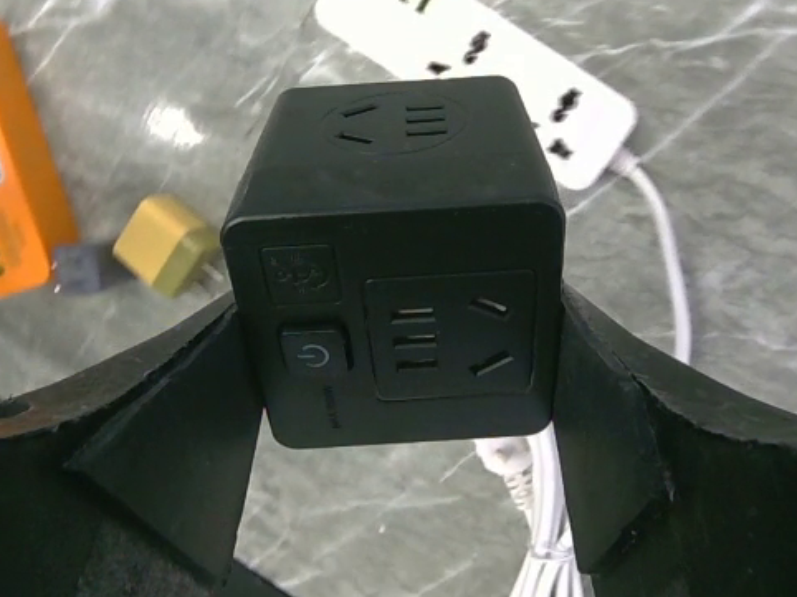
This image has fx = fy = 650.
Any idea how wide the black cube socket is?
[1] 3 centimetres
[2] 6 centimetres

[2]

